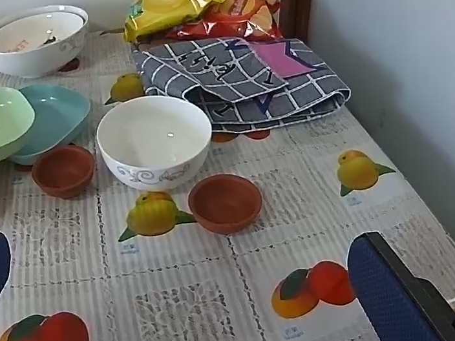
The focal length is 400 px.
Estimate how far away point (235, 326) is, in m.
0.308
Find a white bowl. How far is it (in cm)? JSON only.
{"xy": [152, 141], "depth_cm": 47.0}
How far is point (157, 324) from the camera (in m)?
0.313
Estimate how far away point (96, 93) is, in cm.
58.9
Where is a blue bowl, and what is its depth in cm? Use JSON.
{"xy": [62, 112], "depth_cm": 54.7}
